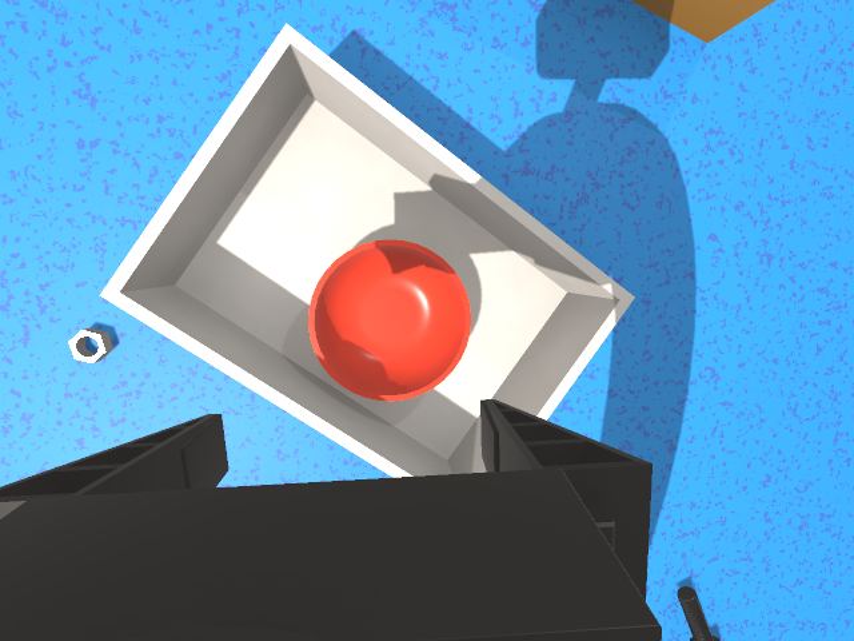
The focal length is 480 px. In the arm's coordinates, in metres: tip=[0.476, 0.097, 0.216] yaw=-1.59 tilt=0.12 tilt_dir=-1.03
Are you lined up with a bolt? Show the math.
Bolt: at (694, 614)
Spot straight below the gripper: (358, 346)
Offset right in the image: about 0.205 m
Offset up in the image: about -0.192 m
Image right, in the arm's axes = (cos(yaw), sin(yaw)) = (cos(-1.59), sin(-1.59)) = (-0.019, -1.000)
Image up, in the arm's axes = (-sin(yaw), cos(yaw)) = (1.000, -0.019)
Move = offset right * image right + offset up * image up = 0.205 * (-0.019, -1.000) + (-0.192) * (1.000, -0.019) = (-0.196, -0.201) m
New position = tip + move = (0.476, 0.097) + (-0.196, -0.201) = (0.280, -0.104) m
Length of the move = sqrt((-0.196)^2 + (-0.201)^2) = 0.281 m
Lined up (within 0.02 m)? 0.281 >= 0.02, so no
